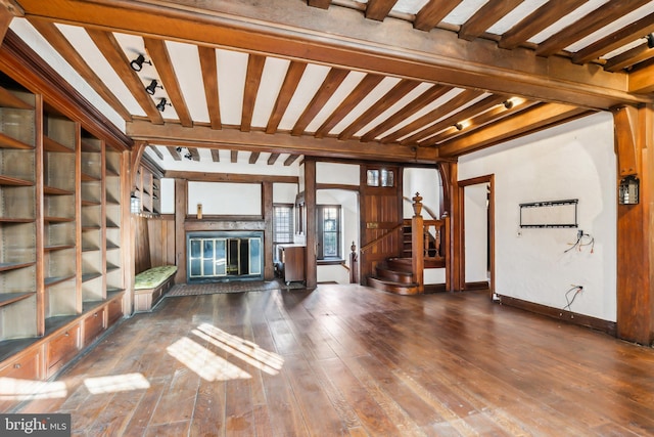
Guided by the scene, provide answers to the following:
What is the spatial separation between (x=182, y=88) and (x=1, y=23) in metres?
1.78

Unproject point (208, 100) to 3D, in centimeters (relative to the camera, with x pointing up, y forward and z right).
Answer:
(137, 357, -138)

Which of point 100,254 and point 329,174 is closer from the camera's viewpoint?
point 100,254

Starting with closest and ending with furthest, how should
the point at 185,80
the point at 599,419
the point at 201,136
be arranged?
the point at 599,419 → the point at 185,80 → the point at 201,136

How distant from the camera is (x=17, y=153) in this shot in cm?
239

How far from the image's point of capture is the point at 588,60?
9.07 feet

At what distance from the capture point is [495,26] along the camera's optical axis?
7.68 ft

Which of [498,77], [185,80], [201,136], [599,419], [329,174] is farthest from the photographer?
[329,174]

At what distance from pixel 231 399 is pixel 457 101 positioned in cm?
380

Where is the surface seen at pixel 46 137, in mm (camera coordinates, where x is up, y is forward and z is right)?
(691, 2619, -2402)

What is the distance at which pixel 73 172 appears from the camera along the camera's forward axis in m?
3.03

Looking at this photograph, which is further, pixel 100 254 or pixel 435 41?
pixel 100 254

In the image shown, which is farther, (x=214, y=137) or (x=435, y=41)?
(x=214, y=137)

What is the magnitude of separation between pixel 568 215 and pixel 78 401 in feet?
18.0

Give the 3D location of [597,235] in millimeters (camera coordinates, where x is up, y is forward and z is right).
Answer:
(-211, 3709, 3277)

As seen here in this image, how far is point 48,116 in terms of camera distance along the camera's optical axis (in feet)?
9.78

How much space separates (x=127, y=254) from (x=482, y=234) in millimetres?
6285

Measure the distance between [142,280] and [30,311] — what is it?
2.64m

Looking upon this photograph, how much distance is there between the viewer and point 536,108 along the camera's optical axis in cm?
396

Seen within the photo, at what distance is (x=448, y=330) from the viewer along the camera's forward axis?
3742 millimetres

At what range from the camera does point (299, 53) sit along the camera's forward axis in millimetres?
2158

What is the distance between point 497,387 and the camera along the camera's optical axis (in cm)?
238

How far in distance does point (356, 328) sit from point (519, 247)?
2.97 meters
